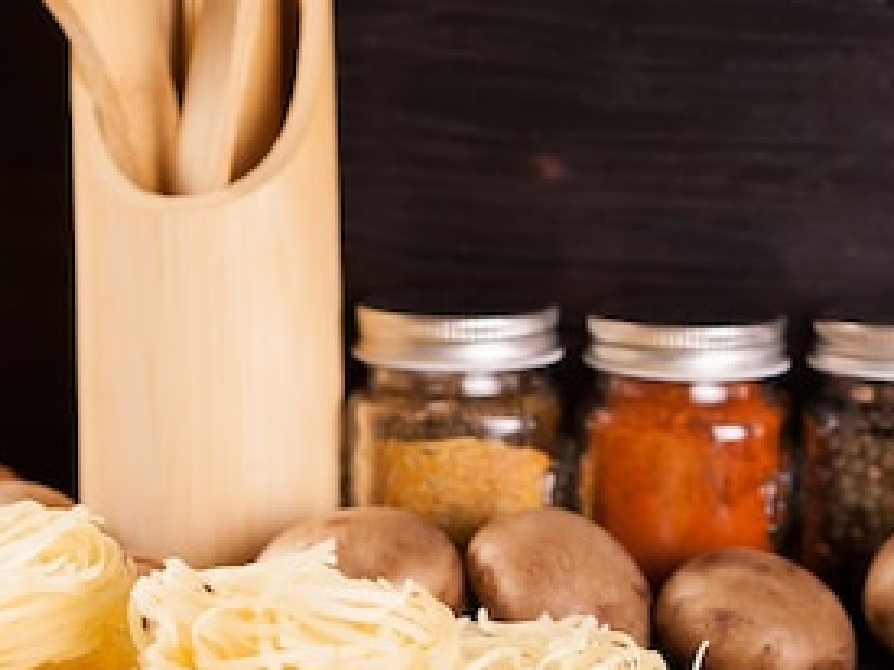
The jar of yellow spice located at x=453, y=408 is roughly 6.2 cm across.
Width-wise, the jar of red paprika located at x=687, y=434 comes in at 5.9 cm.
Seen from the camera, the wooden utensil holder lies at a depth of 114.8 cm.
